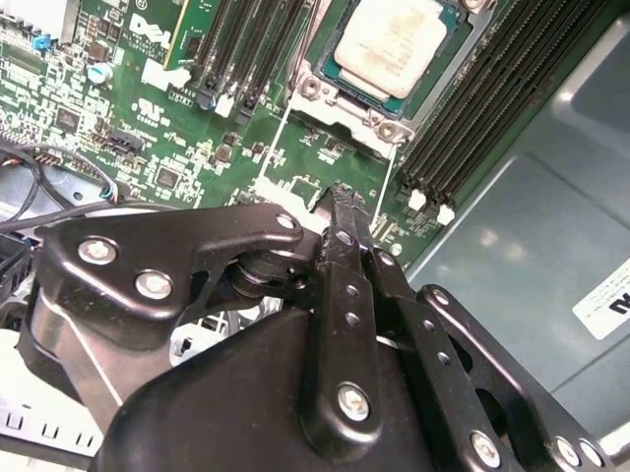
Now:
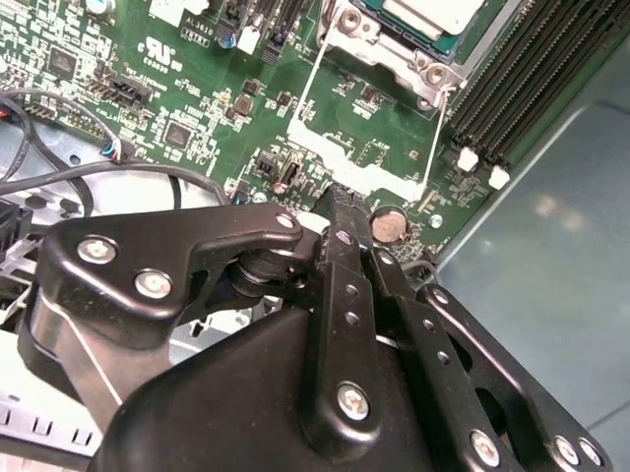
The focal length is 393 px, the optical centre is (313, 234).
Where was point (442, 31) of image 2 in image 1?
[390, 95]
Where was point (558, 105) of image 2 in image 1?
[497, 152]
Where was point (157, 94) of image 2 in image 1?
[149, 145]
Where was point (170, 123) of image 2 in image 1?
[161, 168]
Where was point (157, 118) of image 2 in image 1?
[149, 164]
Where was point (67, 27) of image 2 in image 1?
[71, 91]
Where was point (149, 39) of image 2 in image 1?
[141, 100]
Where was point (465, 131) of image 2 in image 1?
[416, 175]
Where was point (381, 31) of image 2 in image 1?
[338, 95]
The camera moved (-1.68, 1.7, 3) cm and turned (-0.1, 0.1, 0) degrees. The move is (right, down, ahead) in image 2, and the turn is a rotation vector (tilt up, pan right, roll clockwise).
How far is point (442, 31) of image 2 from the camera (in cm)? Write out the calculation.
In image 1: (390, 95)
Lens distortion: small
With the camera's turn undone = (390, 95) rotated by (0.1, -0.1, 0) degrees = (389, 94)
Parallax in y = 94 - 31 = 63 px
Pixels from centre = 94 - 234 = -140 px
Depth = (focal length * move down - pixels from centre * move ahead) / parallax = (393 * 1.7 - (-140) * 3) / 63 = (668.1 - (-420)) / 63 = 1088.1 / 63 = 17.3 cm
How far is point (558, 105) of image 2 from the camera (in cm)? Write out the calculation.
In image 1: (497, 152)
Lens distortion: small
With the camera's turn undone = (497, 152) rotated by (0.1, -0.1, 0) degrees = (496, 151)
Parallax in x = 496 - 558 = -62 px
Pixels from centre = 496 - 313 = 183 px
Depth = (focal length * move right - pixels from centre * move ahead) / parallax = (393 * (-1.68) - 183 * 3) / (-62) = (-660.24 - 549) / (-62) = -1209.24 / (-62) = 19.5 cm
